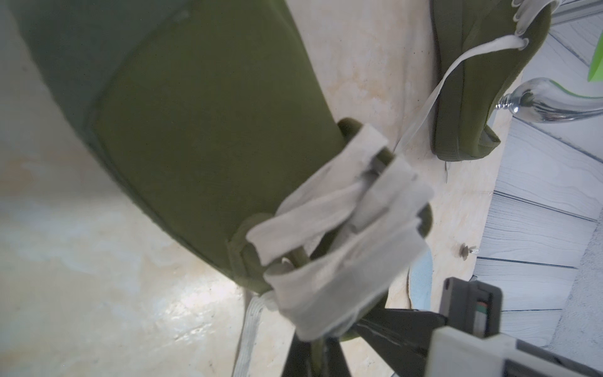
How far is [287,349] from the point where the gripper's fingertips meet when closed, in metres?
0.131

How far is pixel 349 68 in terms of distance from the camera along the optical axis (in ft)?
0.570

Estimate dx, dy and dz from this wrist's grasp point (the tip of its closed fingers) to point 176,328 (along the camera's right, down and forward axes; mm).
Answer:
(-81, 24, 34)

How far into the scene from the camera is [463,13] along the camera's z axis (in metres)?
0.209

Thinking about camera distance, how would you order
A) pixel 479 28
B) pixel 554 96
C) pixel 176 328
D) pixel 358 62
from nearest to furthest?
pixel 176 328 < pixel 358 62 < pixel 479 28 < pixel 554 96

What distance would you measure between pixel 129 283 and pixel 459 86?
0.337m

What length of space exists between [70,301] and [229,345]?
0.320 feet

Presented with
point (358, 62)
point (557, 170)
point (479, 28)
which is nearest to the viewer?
point (358, 62)

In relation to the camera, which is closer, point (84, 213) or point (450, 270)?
point (84, 213)

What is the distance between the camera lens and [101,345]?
0.353 ft

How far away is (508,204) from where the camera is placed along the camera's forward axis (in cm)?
64.9

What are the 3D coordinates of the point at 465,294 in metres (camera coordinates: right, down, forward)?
(0.099, 0.056, 0.133)

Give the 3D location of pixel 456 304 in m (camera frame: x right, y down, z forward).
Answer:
(0.092, 0.061, 0.130)

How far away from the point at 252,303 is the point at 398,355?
104mm

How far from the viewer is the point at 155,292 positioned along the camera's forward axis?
0.388 ft

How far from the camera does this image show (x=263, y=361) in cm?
18.1

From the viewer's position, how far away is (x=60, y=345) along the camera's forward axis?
0.098 metres

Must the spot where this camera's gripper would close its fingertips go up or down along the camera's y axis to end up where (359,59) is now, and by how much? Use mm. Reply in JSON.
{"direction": "up", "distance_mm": 161}

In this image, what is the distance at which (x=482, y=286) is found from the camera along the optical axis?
0.135m

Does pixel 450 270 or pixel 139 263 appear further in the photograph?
pixel 450 270

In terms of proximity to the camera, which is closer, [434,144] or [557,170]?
[434,144]

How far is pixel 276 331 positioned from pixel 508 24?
12.91 inches

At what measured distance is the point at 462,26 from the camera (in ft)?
0.703

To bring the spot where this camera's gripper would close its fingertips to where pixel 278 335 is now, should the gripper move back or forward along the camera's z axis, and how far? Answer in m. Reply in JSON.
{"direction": "forward", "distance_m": 0.090}

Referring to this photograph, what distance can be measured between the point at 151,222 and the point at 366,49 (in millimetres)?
200

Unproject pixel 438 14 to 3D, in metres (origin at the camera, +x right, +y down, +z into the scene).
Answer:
(0.139, -0.186, 0.226)

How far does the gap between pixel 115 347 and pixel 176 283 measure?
3.9cm
